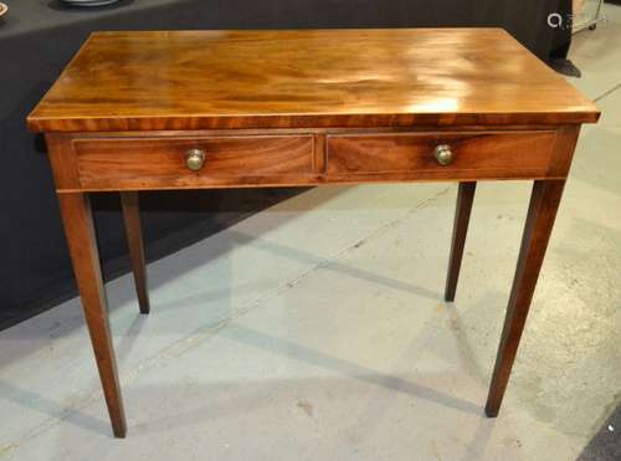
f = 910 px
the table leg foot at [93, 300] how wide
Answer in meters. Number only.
0.036
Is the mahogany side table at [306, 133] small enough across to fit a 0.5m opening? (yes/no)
no
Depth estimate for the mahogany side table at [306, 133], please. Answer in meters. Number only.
1.504
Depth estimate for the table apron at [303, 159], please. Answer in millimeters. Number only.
1531
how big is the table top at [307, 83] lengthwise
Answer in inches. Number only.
37.8
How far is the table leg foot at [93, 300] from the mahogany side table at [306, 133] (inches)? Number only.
19.5
